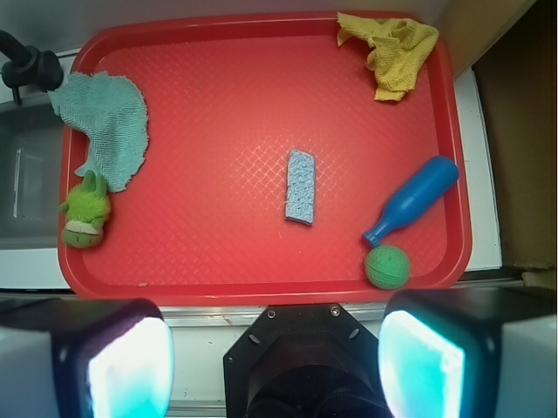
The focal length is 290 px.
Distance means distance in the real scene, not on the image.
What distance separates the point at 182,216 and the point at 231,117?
116mm

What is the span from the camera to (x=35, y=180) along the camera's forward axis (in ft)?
1.060

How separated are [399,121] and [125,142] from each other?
0.959 feet

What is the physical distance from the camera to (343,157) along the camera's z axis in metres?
0.295

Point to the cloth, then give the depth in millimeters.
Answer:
(392, 54), 288 millimeters

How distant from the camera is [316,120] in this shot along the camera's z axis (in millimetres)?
301

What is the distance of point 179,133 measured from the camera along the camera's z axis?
1.003 ft

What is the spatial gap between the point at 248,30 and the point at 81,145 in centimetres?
22.7

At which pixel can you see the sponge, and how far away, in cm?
(302, 185), 28.1 cm

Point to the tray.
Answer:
(262,288)

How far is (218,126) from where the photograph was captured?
30.5 centimetres

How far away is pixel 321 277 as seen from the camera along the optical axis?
283 millimetres

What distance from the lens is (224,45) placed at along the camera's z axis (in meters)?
0.314

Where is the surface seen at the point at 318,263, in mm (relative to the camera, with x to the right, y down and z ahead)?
(53, 50, 285)

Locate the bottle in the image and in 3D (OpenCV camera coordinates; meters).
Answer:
(414, 200), at (0.138, -0.012, 0.262)

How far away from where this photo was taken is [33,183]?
0.323 metres

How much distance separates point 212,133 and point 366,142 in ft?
0.531

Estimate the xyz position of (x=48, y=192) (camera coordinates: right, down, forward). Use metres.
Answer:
(-0.253, -0.024, 0.320)
